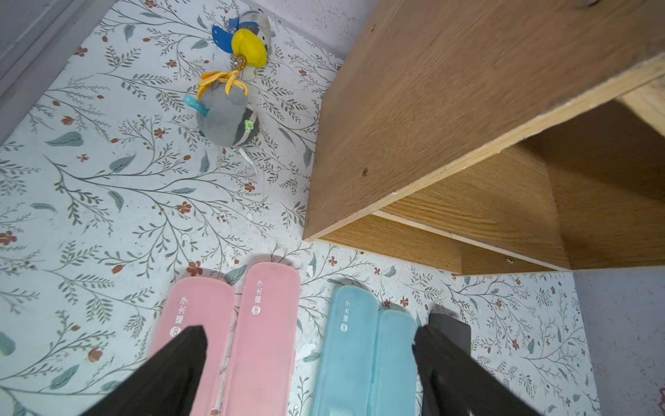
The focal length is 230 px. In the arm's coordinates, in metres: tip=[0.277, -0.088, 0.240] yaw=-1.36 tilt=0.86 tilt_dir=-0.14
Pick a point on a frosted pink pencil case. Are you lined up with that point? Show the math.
Frosted pink pencil case: pixel (259, 371)
Spot straight below the gripper: (251, 305)
Gap right in the image: about 0.018 m
Gap up in the image: about -0.071 m
Image right, in the arm's axes = (cos(yaw), sin(yaw)) = (cos(-1.36), sin(-1.36)) = (0.209, -0.978)
Image up, in the arm's axes = (-sin(yaw), cos(yaw)) = (0.978, 0.209)
Move = gap right * image right + gap up * image up = 0.018 * (0.209, -0.978) + (-0.071) * (0.978, 0.209) = (-0.066, -0.032) m
New position = tip + move = (0.277, -0.088) + (-0.066, -0.032) = (0.211, -0.120) m
Length of the move = sqrt((-0.066)^2 + (-0.032)^2) = 0.073 m
Lined up (within 0.02 m)? 0.073 >= 0.02, so no
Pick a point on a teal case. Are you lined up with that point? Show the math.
Teal case: pixel (347, 353)
Spot straight below the gripper: (251, 305)
Gap right in the image: about 0.137 m
Gap up in the image: about -0.061 m
Image right, in the arm's axes = (cos(yaw), sin(yaw)) = (cos(-1.36), sin(-1.36)) = (0.209, -0.978)
Image up, in the arm's axes = (-sin(yaw), cos(yaw)) = (0.978, 0.209)
Move = gap right * image right + gap up * image up = 0.137 * (0.209, -0.978) + (-0.061) * (0.978, 0.209) = (-0.031, -0.147) m
New position = tip + move = (0.277, -0.088) + (-0.031, -0.147) = (0.246, -0.235) m
Length of the move = sqrt((-0.031)^2 + (-0.147)^2) = 0.150 m
Lined up (within 0.02 m)? 0.150 >= 0.02, so no
